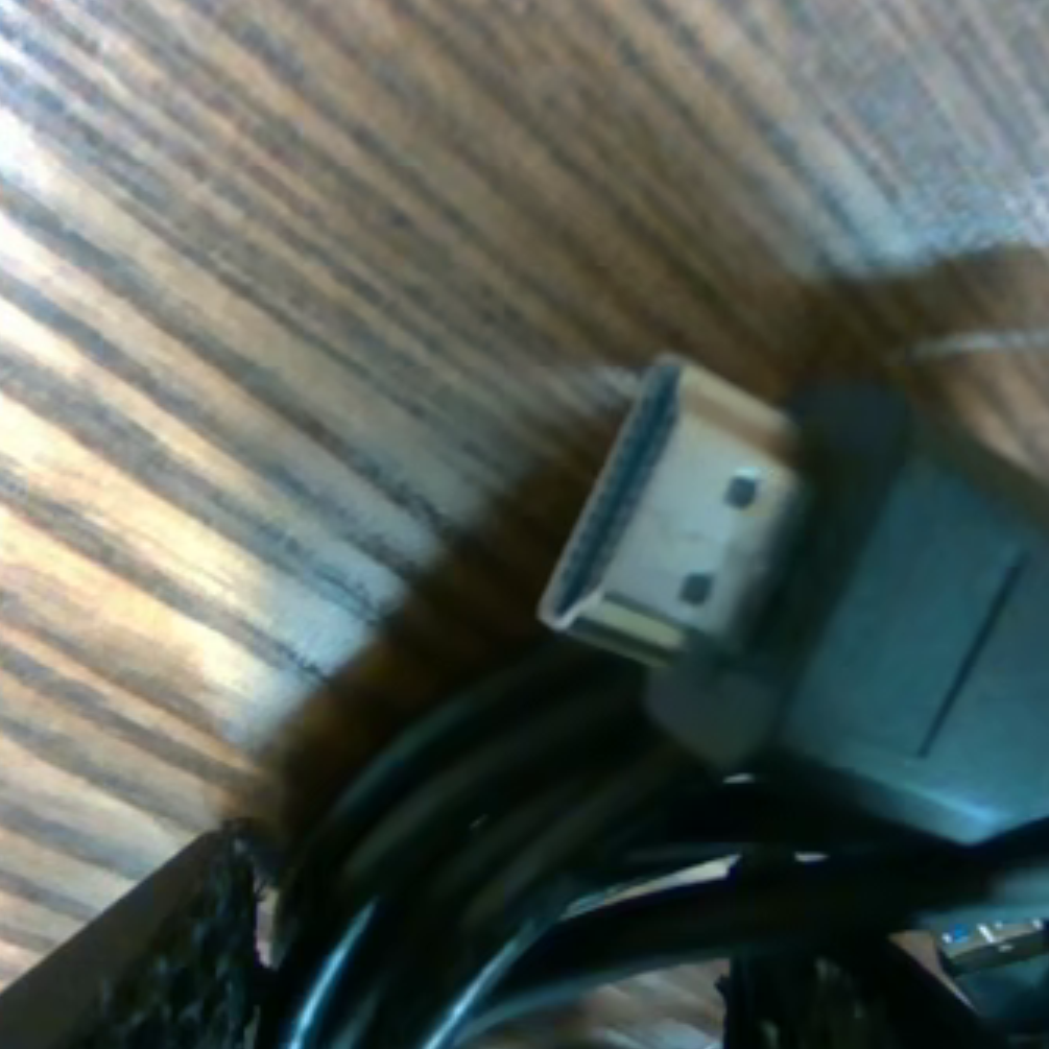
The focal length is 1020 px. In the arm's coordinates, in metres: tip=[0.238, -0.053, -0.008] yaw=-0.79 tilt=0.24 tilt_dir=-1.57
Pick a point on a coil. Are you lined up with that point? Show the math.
Coil: at (818, 875)
Spot straight below the gripper: (495, 891)
Gap right in the image ~ 0.022 m
Gap up in the image ~ 0.019 m
Image right, in the arm's axes = (cos(yaw), sin(yaw)) = (cos(-0.79), sin(-0.79)) = (0.704, -0.710)
Image up, in the arm's axes = (-sin(yaw), cos(yaw)) = (0.710, 0.704)
Move = gap right * image right + gap up * image up = 0.022 * (0.704, -0.710) + 0.019 * (0.710, 0.704) = (0.029, -0.002) m
Target = tip + move = (0.238, -0.053) + (0.029, -0.002) = (0.267, -0.055) m
Length of the move = sqrt(0.029**2 + (-0.002)**2) = 0.029 m
Lined up (within 0.02 m)? 0.029 >= 0.02, so no
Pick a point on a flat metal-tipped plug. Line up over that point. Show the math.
Flat metal-tipped plug: at (756, 562)
Spot straight below the gripper: (495, 891)
Gap right in the image ~ 0.014 m
Gap up in the image ~ 0.047 m
Image right, in the arm's axes = (cos(yaw), sin(yaw)) = (cos(-0.79), sin(-0.79)) = (0.704, -0.710)
Image up, in the arm's axes = (-sin(yaw), cos(yaw)) = (0.710, 0.704)
Move = gap right * image right + gap up * image up = 0.014 * (0.704, -0.710) + 0.047 * (0.710, 0.704) = (0.043, 0.023) m
Target = tip + move = (0.238, -0.053) + (0.043, 0.023) = (0.281, -0.030) m
Length of the move = sqrt(0.043**2 + 0.023**2) = 0.049 m
Already lined up (within 0.02 m)? 0.049 >= 0.02, so no
